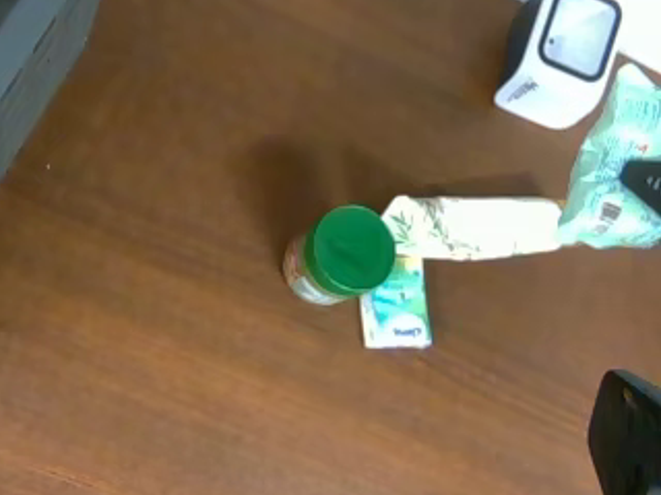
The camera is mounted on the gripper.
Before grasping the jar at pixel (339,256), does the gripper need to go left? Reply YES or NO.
NO
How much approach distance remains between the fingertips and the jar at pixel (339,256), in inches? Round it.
14
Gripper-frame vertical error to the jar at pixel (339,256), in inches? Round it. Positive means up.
-8
